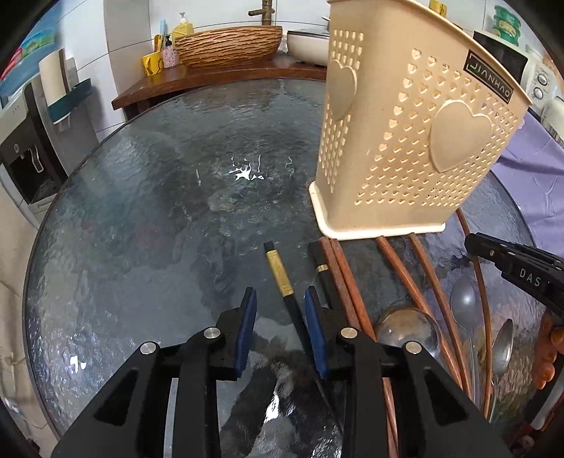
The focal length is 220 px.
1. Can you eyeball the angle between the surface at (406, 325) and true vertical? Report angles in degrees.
79
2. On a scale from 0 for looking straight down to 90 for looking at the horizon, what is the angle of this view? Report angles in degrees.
36
